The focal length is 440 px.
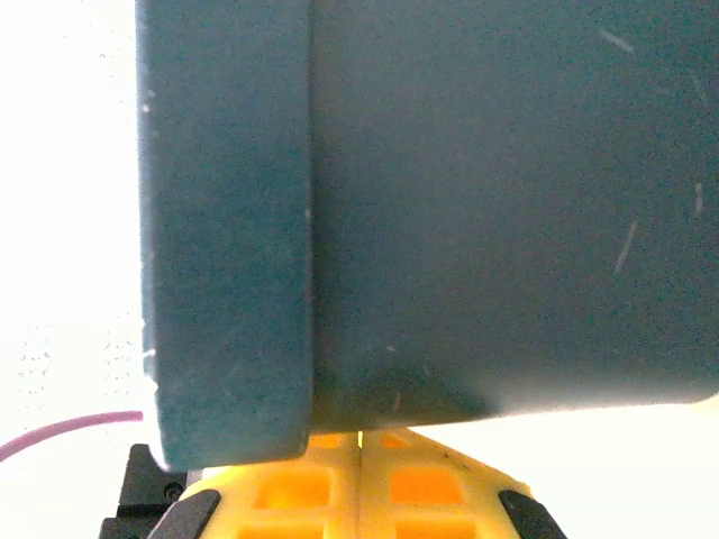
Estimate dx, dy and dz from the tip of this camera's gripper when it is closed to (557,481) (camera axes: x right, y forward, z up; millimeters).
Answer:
(58, 37, -26)

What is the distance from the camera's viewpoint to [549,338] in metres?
0.069

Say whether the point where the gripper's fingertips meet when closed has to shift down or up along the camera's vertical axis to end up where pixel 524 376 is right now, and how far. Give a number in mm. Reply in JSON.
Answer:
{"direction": "up", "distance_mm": 19}

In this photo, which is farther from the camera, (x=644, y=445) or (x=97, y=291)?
(x=97, y=291)

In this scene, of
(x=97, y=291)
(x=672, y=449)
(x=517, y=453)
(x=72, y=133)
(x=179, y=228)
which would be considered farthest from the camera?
(x=97, y=291)

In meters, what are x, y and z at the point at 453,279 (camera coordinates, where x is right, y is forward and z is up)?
(0.014, 0.065, -0.001)

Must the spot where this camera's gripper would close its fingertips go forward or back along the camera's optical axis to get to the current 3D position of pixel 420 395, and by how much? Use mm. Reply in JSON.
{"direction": "back", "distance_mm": 25}

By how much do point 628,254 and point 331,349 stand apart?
49mm

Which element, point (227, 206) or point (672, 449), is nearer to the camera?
point (227, 206)

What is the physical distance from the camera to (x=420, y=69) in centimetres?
6.2

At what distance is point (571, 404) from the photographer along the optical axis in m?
0.072

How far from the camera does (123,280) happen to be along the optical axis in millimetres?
843

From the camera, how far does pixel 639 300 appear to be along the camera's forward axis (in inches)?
2.79

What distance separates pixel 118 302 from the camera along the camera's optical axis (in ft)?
2.753

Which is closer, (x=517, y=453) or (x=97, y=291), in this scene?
(x=517, y=453)

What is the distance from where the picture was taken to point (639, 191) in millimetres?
68

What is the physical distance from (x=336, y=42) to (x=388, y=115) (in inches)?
0.47

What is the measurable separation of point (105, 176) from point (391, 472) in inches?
26.97

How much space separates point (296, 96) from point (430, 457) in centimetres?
6.0

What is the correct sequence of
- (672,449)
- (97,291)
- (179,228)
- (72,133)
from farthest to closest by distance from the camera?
(97,291)
(72,133)
(672,449)
(179,228)

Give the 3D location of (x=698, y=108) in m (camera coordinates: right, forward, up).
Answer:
(0.053, 0.068, 0.026)

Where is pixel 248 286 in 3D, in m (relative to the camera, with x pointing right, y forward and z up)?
(-0.015, 0.058, -0.002)

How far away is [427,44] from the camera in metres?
0.062

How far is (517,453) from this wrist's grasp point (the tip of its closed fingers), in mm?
82

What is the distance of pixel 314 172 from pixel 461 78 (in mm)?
25

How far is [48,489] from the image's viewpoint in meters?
0.678
